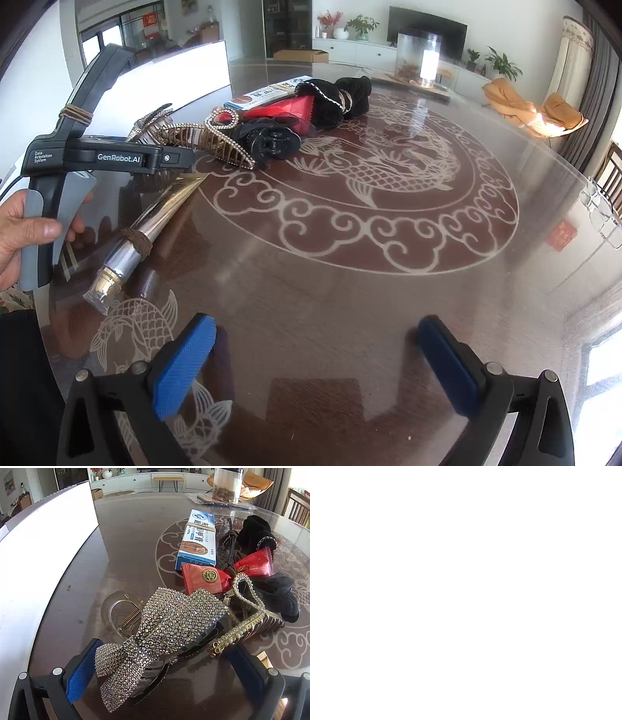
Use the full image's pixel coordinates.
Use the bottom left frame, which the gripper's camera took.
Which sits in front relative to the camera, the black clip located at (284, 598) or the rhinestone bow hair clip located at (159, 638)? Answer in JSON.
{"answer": "rhinestone bow hair clip"}
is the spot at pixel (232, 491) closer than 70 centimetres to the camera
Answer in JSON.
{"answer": true}
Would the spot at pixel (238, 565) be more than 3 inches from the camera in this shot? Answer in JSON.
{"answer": true}
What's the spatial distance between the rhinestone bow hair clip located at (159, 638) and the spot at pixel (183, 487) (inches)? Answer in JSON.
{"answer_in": 110.7}
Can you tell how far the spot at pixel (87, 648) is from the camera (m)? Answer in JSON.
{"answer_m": 0.092}
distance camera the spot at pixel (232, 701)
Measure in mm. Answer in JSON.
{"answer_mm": 80}
